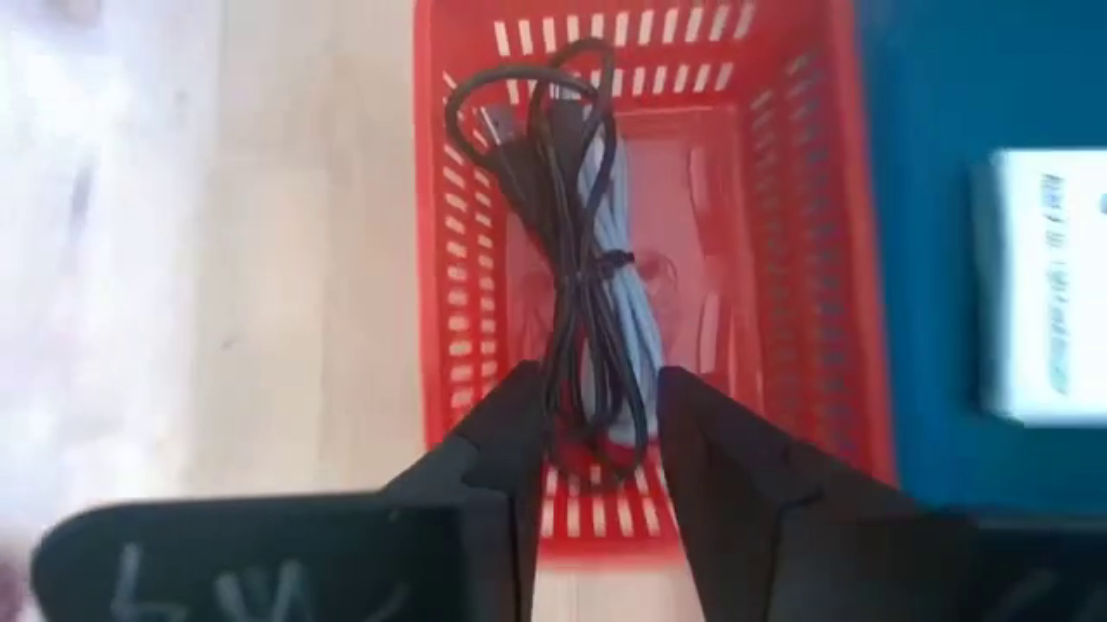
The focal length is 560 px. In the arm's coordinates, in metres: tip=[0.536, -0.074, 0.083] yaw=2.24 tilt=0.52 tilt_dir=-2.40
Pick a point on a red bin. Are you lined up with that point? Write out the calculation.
Red bin: at (454, 296)
Where the gripper would land: (594, 404)
Error right in the image ~ -0.041 m
Error up in the image ~ 0.031 m
Image right, in the arm's axes = (cos(yaw), sin(yaw)) = (cos(2.24), sin(2.24)) = (-0.620, 0.784)
Image up, in the arm's axes = (-sin(yaw), cos(yaw)) = (-0.784, -0.620)
Move = error right * image right + error up * image up = -0.041 * (-0.620, 0.784) + 0.031 * (-0.784, -0.620) = (0.001, -0.051) m
Target = tip + move = (0.536, -0.074) + (0.001, -0.051) = (0.537, -0.125) m
Distance to move = sqrt(0.001**2 + (-0.051)**2) = 0.051 m
Lined up (within 0.02 m)? 0.051 >= 0.02, so no
